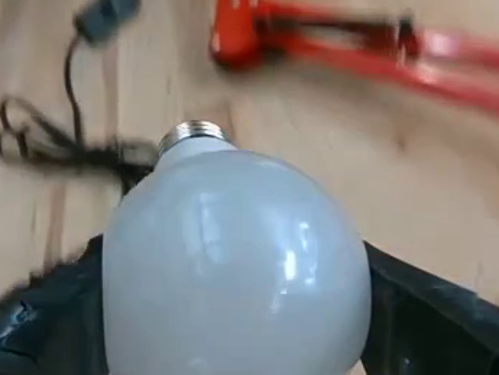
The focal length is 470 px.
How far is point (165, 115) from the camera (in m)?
0.303
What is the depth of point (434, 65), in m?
0.246
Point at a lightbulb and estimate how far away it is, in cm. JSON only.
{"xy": [235, 281], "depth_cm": 8.2}
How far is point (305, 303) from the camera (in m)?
0.082
